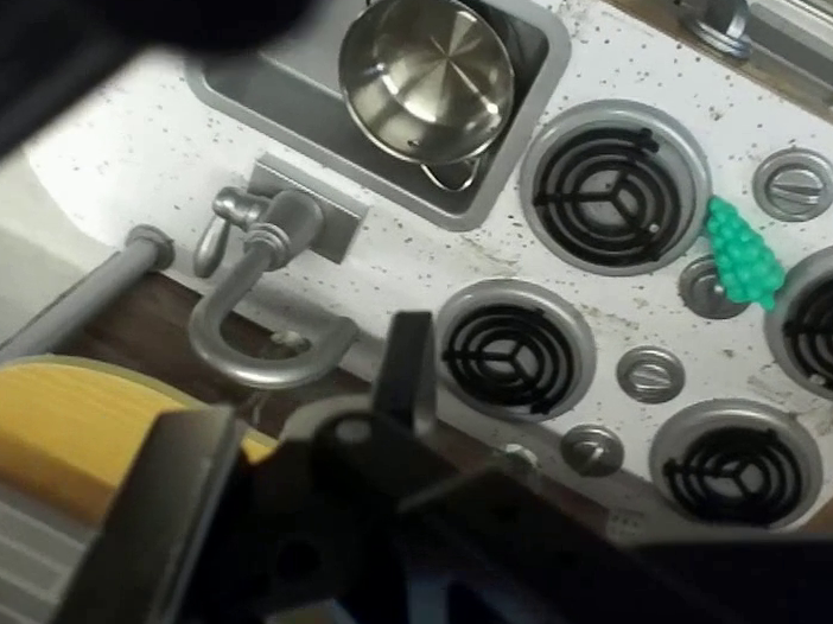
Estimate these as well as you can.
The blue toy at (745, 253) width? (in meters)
0.039
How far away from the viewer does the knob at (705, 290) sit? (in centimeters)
63.1
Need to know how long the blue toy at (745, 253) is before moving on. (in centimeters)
8.1
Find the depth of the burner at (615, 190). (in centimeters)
61.1
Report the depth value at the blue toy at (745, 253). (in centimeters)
58.5
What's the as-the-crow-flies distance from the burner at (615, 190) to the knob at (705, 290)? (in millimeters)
100
